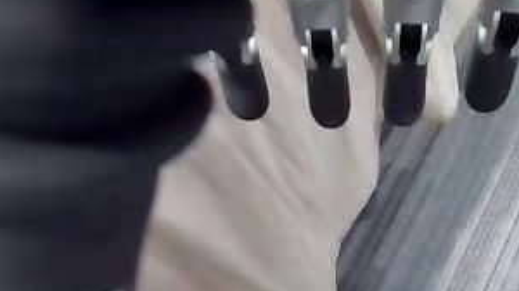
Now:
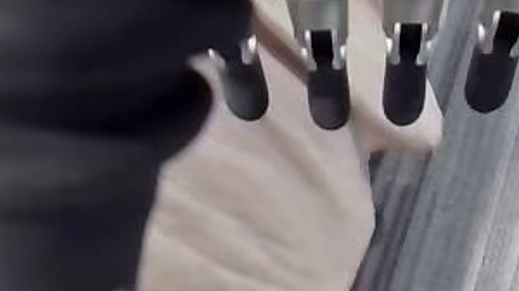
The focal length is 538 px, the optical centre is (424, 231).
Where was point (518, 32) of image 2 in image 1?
on the gripper
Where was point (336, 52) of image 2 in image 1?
on the gripper
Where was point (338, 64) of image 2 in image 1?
on the gripper
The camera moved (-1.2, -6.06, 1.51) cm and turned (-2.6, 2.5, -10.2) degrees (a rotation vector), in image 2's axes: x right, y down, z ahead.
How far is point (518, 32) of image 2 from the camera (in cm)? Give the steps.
In image 1: it moves with the camera, so can't triangulate
Depth ≈ 16.6 cm
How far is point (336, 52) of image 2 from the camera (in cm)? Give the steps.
In image 1: it moves with the camera, so can't triangulate
Depth ≈ 16.0 cm
